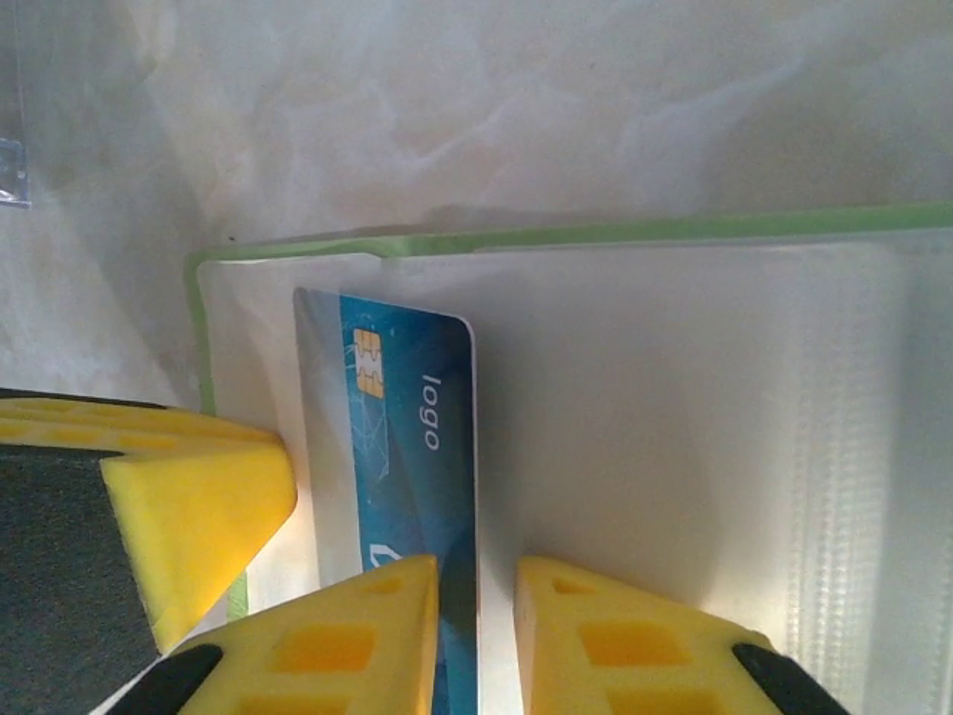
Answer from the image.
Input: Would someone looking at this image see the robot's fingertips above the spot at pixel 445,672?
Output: yes
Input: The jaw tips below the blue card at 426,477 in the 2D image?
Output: yes
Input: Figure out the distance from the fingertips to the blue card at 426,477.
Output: 0.021m
